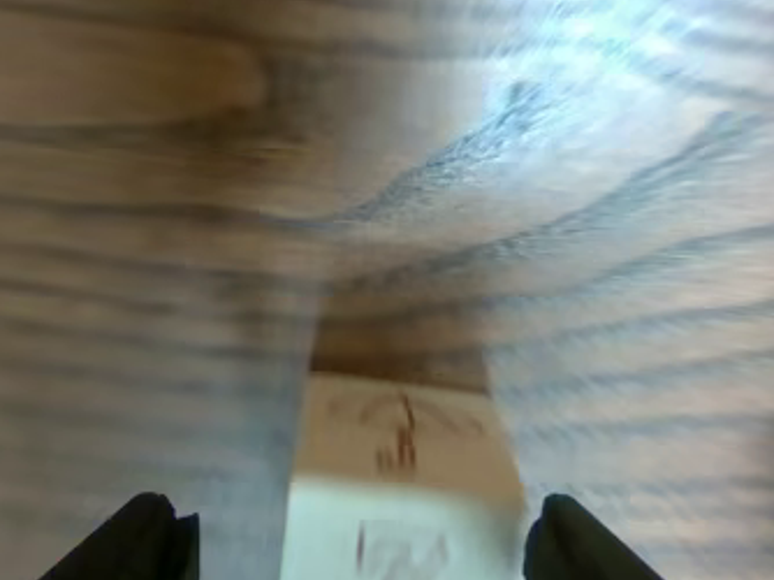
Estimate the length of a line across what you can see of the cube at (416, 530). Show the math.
Real size ≈ 2.9 cm
Edges: (288, 515), (518, 543)
Size in the image = √((518 - 288)² + (543 - 515)²) = 232 px
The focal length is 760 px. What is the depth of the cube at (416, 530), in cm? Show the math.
Distance from the camera = focal length × real size / size in the image = 760 × 2.9 / 232 = 9.5 cm
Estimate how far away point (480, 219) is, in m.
0.114
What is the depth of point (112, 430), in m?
0.128
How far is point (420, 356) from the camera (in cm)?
12.1
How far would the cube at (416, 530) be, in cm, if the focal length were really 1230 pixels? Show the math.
Distance from the camera = focal length × real size / size in the image = 1230 × 2.9 / 232 = 15.4 cm
